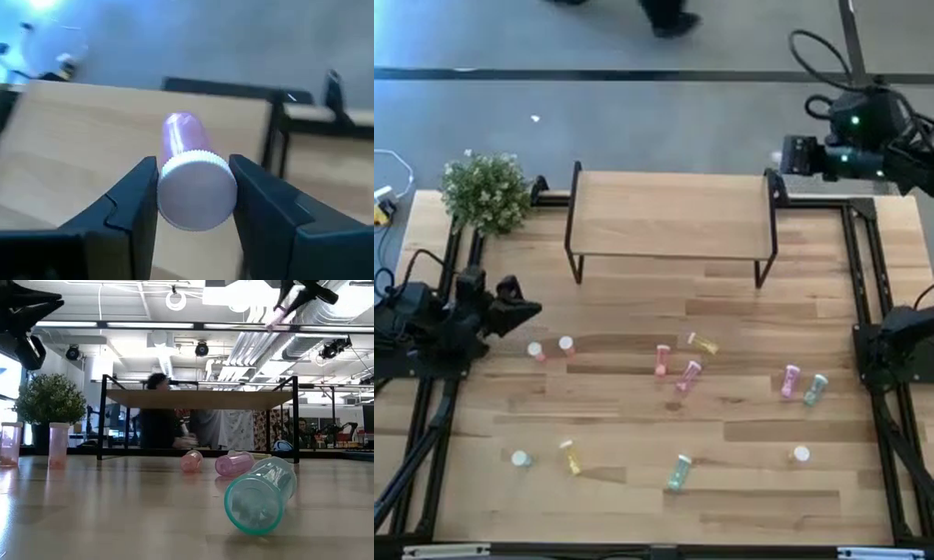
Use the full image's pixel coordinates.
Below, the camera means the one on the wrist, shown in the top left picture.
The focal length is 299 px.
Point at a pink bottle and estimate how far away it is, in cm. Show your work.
Pixel: (191, 176)
Edge pixels: (160, 171), (231, 171)
Size in pixels = 231 - 160 = 71 px
Physical size ≈ 2.2 cm
Distance from the camera = focal length × physical size / size in pixels = 299 × 2.2 / 71 = 9.3 cm
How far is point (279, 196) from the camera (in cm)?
7.2
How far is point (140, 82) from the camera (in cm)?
165.7
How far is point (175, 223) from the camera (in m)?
0.094
